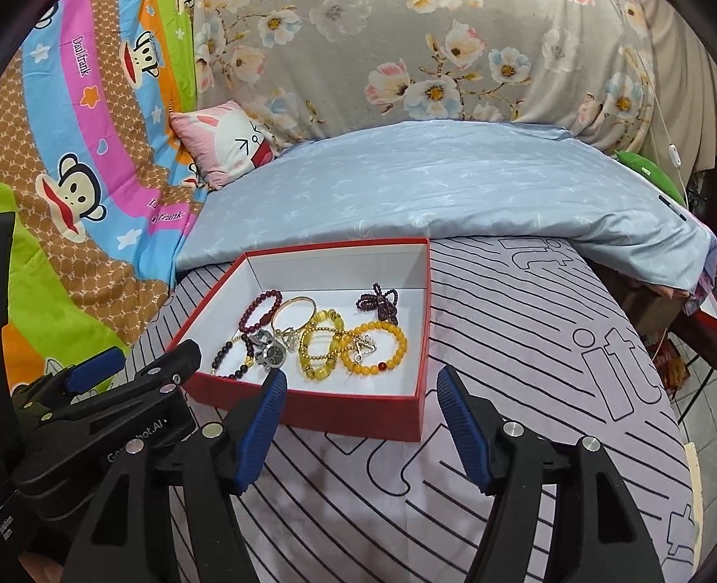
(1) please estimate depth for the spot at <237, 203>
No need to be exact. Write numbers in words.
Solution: sixty-four centimetres
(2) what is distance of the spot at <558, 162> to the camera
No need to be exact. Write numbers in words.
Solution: fifty-eight centimetres
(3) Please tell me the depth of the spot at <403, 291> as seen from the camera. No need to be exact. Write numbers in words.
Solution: thirty-two centimetres
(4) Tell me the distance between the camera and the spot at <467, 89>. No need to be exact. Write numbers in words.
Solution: eighty-two centimetres
